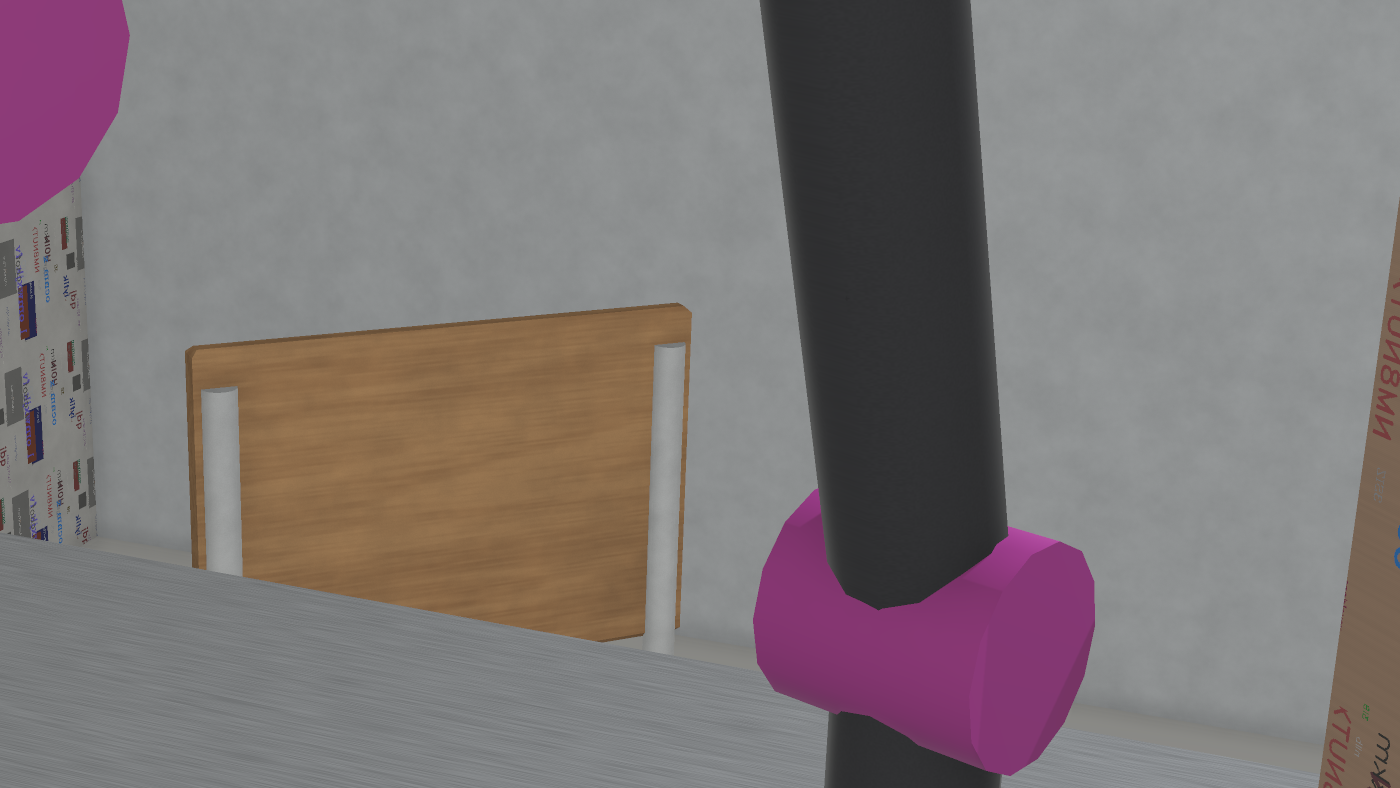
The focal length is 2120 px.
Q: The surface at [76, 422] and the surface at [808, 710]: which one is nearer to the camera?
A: It looks like the surface at [808, 710] is nearer.
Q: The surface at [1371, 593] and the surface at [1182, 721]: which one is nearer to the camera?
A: It looks like the surface at [1371, 593] is nearer.
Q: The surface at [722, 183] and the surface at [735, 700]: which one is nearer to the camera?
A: It looks like the surface at [735, 700] is nearer.
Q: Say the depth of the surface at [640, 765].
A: Approximately 0.786 metres.
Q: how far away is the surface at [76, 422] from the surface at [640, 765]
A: 2.823 metres or so.
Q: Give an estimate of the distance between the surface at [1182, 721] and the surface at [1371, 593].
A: Around 2.481 metres.
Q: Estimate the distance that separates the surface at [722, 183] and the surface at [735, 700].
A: Approximately 2.213 metres.
